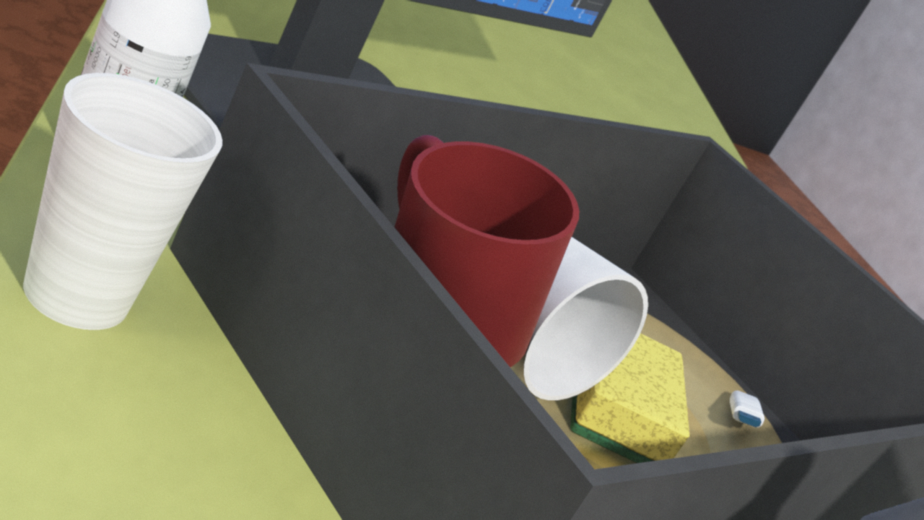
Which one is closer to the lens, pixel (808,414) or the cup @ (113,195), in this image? the cup @ (113,195)
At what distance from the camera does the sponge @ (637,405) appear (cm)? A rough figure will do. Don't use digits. sixty-nine centimetres
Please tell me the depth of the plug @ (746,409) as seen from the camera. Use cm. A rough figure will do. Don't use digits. seventy-six centimetres
